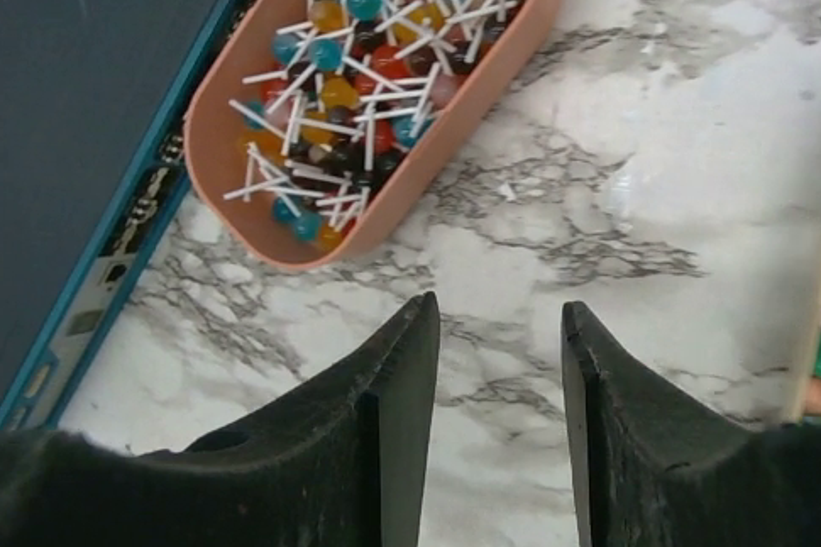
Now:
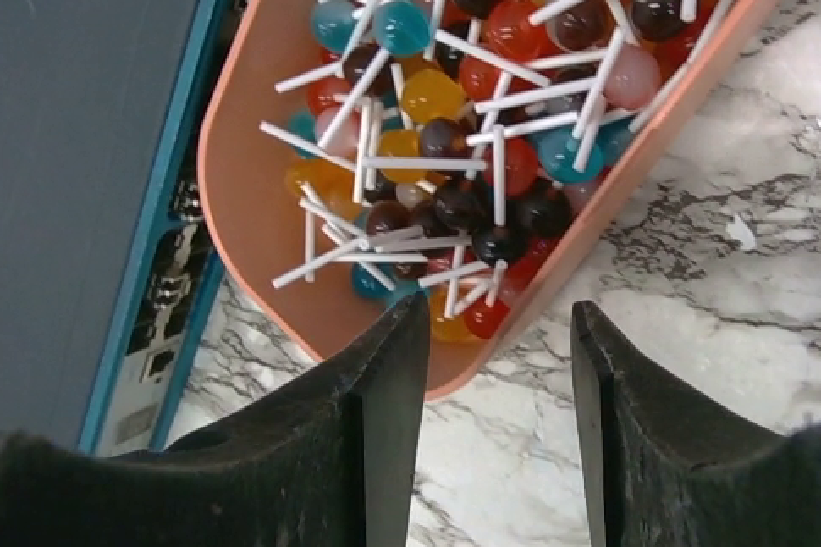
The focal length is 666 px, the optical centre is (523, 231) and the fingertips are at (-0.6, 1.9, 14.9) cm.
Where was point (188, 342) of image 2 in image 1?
[138, 263]
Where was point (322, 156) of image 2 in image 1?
[265, 126]
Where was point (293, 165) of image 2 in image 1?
[245, 132]
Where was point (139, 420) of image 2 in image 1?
[88, 320]
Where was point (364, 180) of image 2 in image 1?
[292, 136]
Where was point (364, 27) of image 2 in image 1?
[303, 52]
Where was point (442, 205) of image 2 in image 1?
[336, 155]
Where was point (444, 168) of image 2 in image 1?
[340, 131]
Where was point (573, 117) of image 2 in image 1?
[413, 110]
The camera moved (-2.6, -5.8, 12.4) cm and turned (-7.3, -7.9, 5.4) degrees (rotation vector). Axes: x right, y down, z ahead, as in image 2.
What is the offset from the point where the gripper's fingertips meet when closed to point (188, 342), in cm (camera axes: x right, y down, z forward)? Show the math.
In image 1: (138, 263)
Lens distortion: small
With the camera's turn undone = (138, 263) rotated by (7.3, 7.9, -5.4) degrees = (253, 208)
Shift in y = 208 - 342 = -134 px
Pixels from centre = 208 - 231 = -23 px
Depth = (focal length * move down - pixels from centre * move ahead) / shift = (666 * (-5.8) - (-23) * 12.4) / (-134) = (-3862.8 - (-285.2)) / (-134) = -3577.6 / (-134) = 26.7 cm
Right of the camera = (x - centre x) * depth / focal length = (188 - 523) * 26.7 / 666 = -13.4 cm
Down from the camera = (y - centre y) * depth / focal length = (342 - 231) * 26.7 / 666 = 4.4 cm
From the fingertips = (right, down, depth) - fingertips = (-13.4, 4.4, 26.7) - (-0.6, 1.9, 14.9) = (-12.8, 2.5, 11.8) cm
Between the fingers? no
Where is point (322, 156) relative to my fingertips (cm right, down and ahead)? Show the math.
In image 1: (265, 126)
Lens distortion: small
With the camera's turn undone = (265, 126) rotated by (7.3, 7.9, -5.4) degrees = (348, 64)
Shift in y = 64 - 156 = -92 px
Pixels from centre = 64 - 231 = -167 px
Depth = (focal length * move down - pixels from centre * move ahead) / shift = (666 * (-5.8) - (-167) * 12.4) / (-92) = (-3862.8 - (-2070.8)) / (-92) = -1792 / (-92) = 19.5 cm
Right of the camera = (x - centre x) * depth / focal length = (322 - 523) * 19.5 / 666 = -5.9 cm
Down from the camera = (y - centre y) * depth / focal length = (156 - 231) * 19.5 / 666 = -2.2 cm
From the fingertips = (right, down, depth) - fingertips = (-5.9, -2.2, 19.5) - (-0.6, 1.9, 14.9) = (-5.3, -4.1, 4.6) cm
Between the fingers? no
